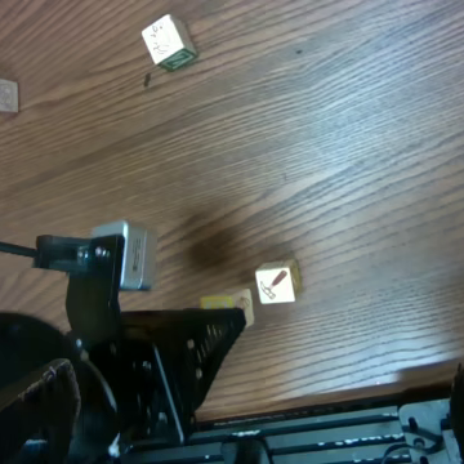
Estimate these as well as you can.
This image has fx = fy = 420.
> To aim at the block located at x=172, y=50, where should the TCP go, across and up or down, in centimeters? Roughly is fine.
8 cm left and 6 cm up
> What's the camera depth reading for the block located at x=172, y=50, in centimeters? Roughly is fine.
approximately 35 cm
